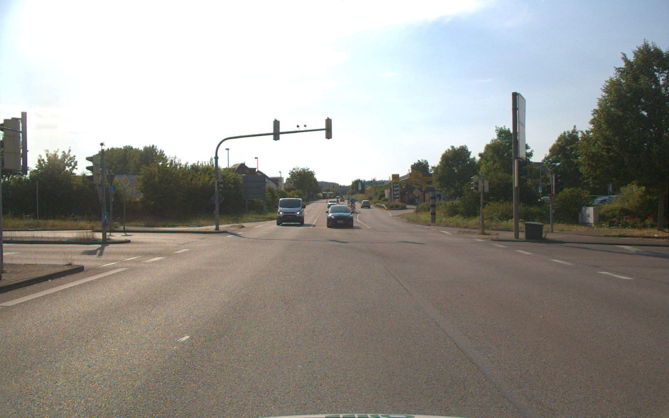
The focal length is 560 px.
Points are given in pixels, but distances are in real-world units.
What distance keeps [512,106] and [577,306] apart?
17.8 metres

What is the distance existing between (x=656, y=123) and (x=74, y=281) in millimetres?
29558

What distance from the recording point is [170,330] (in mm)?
7063

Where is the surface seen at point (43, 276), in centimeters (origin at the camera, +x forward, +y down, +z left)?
(1148, 137, 606)

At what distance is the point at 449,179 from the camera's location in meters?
71.7

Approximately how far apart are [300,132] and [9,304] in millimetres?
25422

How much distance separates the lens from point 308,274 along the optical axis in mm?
12766

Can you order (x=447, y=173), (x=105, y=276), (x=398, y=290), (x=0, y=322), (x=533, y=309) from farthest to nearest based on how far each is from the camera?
(x=447, y=173), (x=105, y=276), (x=398, y=290), (x=533, y=309), (x=0, y=322)

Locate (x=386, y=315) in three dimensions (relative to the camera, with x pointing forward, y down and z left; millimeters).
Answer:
(8035, 1498, -665)

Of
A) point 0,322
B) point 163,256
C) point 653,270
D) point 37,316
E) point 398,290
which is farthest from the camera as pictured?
point 163,256

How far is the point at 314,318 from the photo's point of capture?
785 cm

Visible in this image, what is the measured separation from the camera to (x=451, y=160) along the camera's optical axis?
7271cm

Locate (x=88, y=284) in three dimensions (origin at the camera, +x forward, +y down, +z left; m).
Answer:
(10.94, 1.47, 4.90)

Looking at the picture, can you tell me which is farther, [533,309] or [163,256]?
[163,256]

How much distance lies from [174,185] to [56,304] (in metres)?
41.7

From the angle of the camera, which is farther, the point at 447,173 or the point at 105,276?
the point at 447,173

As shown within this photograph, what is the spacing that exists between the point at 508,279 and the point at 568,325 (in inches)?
192

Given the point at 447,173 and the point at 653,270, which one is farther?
the point at 447,173

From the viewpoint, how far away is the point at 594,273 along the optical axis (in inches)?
525

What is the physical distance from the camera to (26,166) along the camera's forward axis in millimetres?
13133

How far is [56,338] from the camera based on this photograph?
649 cm

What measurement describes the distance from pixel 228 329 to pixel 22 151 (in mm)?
9070

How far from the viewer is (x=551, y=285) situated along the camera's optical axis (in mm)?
11300
